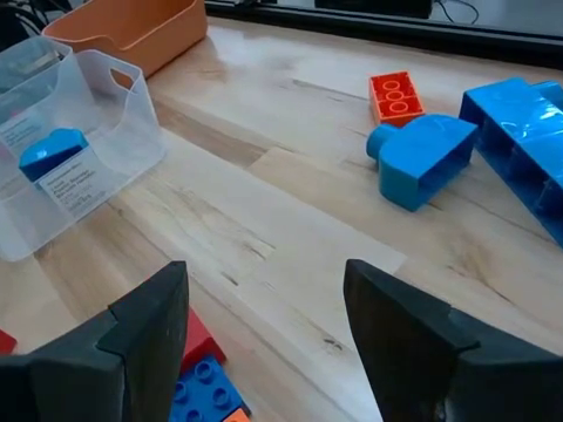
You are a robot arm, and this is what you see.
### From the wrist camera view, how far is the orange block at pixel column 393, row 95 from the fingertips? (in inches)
approx. 10.3 in

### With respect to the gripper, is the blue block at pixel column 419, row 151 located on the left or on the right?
right

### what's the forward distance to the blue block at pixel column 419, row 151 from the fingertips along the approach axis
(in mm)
approx. 148 mm

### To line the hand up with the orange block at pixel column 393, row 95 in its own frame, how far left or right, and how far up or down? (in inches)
right 4.8 in / up 1.4 in

